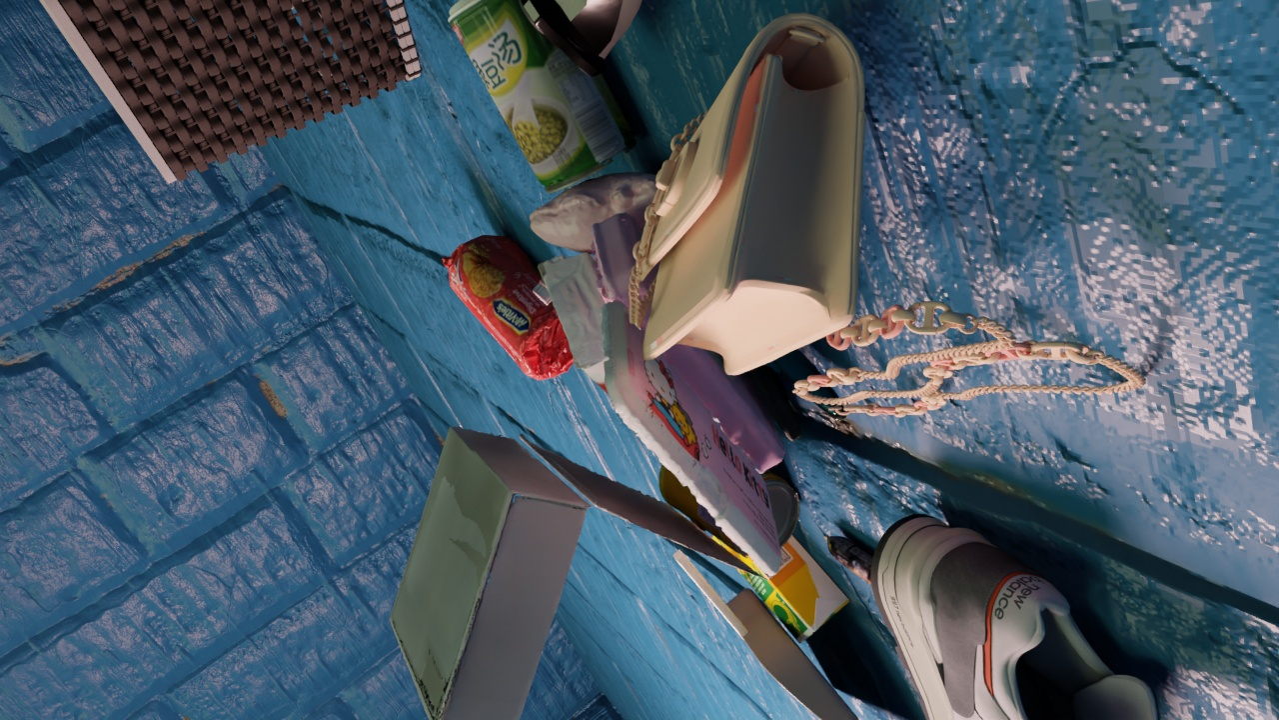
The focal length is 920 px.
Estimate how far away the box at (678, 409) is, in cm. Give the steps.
Opposite edges: (596, 228), (770, 576)
Real span ≈ 23.1 cm
Span in the image = sqrt((770 - 596)^2 + (576 - 228)^2) = 389 px
Depth = focal length * real span / span in the image = 920 * 23.1 / 389 = 54.6 cm
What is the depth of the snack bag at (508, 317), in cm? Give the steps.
Opposite edges: (463, 242), (568, 370)
Real span ≈ 16.4 cm
Span in the image = sqrt((568 - 463)^2 + (370 - 242)^2) = 166 px
Depth = focal length * real span / span in the image = 920 * 16.4 / 166 = 90.9 cm
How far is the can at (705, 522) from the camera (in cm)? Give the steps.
Opposite edges: (660, 494), (798, 502)
Real span ≈ 10.9 cm
Span in the image = sqrt((798 - 660)^2 + (502 - 494)^2) = 138 px
Depth = focal length * real span / span in the image = 920 * 10.9 / 138 = 72.7 cm
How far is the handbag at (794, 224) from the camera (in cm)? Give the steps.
Opposite edges: (780, 16), (1109, 394)
Real span ≈ 22.8 cm
Span in the image = sqrt((1109 - 780)^2 + (394 - 16)^2) = 501 px
Depth = focal length * real span / span in the image = 920 * 22.8 / 501 = 41.9 cm
